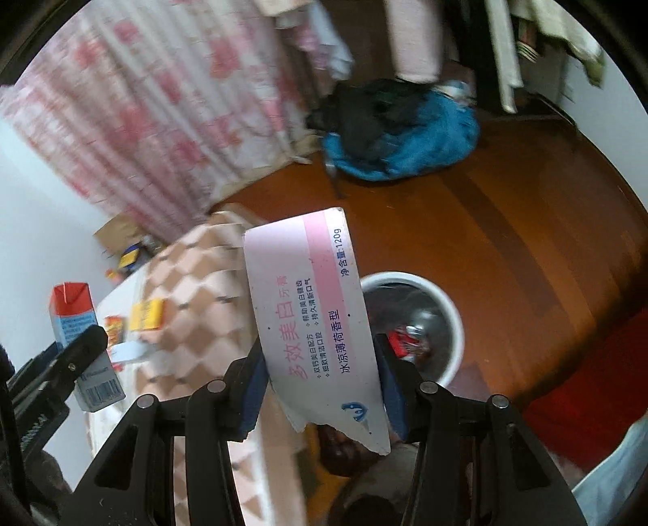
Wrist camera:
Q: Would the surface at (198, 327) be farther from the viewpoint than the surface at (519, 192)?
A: no
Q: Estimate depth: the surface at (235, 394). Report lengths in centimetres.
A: 7.3 cm
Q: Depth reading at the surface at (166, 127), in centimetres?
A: 72.8 cm
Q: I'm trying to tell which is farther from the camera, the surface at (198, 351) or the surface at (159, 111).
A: the surface at (159, 111)
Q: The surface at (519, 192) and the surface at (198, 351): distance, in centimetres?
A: 108.4 cm
